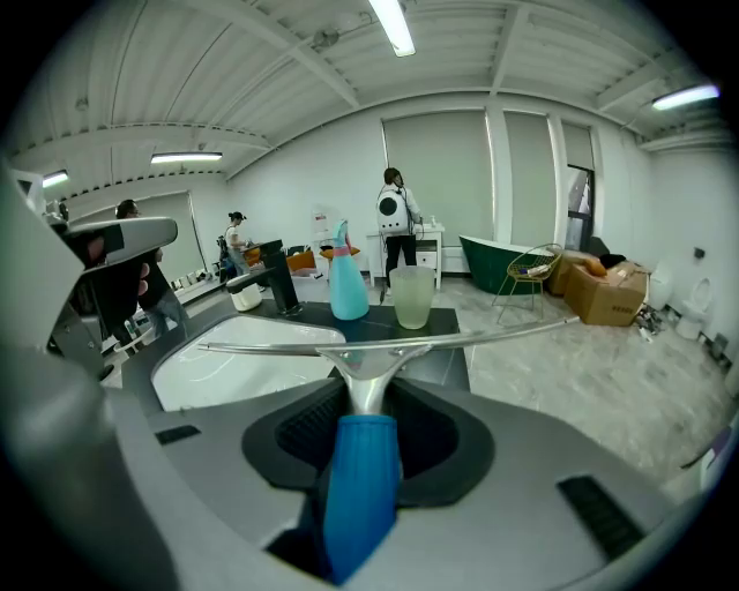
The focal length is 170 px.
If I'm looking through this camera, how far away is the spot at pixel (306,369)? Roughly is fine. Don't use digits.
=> two hundred seventy-one millimetres
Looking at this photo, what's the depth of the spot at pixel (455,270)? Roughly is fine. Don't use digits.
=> two thousand five hundred six millimetres
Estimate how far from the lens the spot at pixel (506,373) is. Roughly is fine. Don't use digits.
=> nine hundred twenty-three millimetres
